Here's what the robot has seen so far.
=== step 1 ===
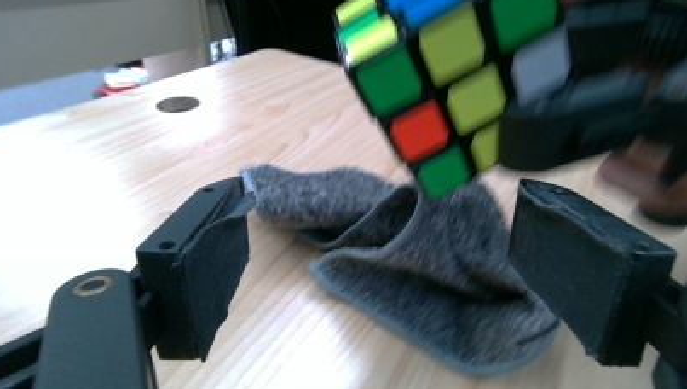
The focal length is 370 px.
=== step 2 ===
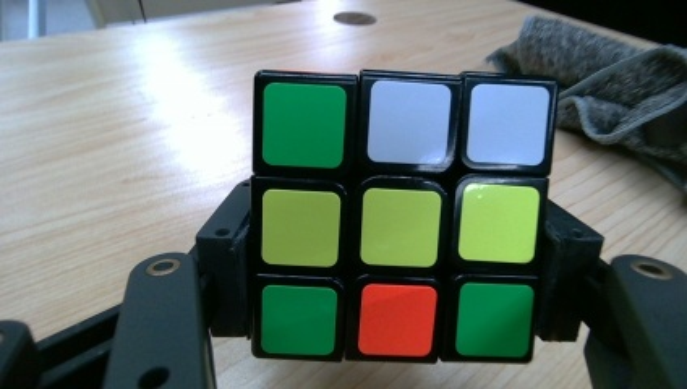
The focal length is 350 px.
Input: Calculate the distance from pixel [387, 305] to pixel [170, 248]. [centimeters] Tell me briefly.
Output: ~11.4 cm
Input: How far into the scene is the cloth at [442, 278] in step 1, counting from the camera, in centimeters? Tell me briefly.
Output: 20.9 cm from the camera.
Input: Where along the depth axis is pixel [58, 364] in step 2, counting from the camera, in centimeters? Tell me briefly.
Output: About 6.0 cm.
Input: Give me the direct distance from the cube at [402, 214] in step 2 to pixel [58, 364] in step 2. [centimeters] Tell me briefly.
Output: Just about 6.7 cm.
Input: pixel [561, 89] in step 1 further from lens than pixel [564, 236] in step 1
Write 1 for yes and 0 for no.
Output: 1
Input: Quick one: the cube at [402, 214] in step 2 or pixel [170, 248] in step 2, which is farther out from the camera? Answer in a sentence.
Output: That's pixel [170, 248] in step 2.
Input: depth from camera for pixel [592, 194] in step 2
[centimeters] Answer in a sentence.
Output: It's about 19.2 cm away.
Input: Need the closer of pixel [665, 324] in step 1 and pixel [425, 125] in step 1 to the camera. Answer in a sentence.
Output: It looks like pixel [665, 324] in step 1 is nearer.
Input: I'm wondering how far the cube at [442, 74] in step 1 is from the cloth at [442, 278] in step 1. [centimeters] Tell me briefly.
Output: Roughly 14.2 cm in a straight line.
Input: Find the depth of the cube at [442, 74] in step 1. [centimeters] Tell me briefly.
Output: Depth: 9.5 cm.
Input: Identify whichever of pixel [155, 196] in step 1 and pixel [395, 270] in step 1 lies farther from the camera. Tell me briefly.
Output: Looks like pixel [155, 196] in step 1.
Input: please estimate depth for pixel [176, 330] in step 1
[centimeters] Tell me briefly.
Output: Roughly 7.1 cm from the viewpoint.
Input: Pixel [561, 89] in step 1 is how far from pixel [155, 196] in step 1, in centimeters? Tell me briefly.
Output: Roughly 28.4 cm in a straight line.
